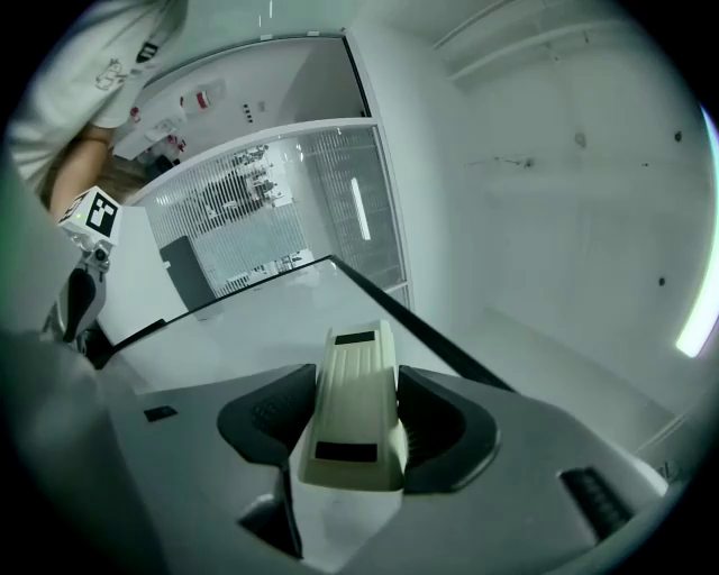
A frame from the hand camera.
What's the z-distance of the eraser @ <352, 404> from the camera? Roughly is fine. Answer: The eraser @ <352, 404> sits about 8 cm away.
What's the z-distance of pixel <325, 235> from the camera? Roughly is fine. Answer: Pixel <325, 235> sits about 108 cm away.
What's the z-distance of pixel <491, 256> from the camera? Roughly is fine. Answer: Pixel <491, 256> sits about 176 cm away.
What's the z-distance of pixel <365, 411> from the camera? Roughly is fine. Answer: Pixel <365, 411> sits about 8 cm away.
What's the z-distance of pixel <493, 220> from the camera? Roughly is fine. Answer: Pixel <493, 220> sits about 154 cm away.
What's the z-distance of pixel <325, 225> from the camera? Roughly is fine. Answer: Pixel <325, 225> sits about 106 cm away.
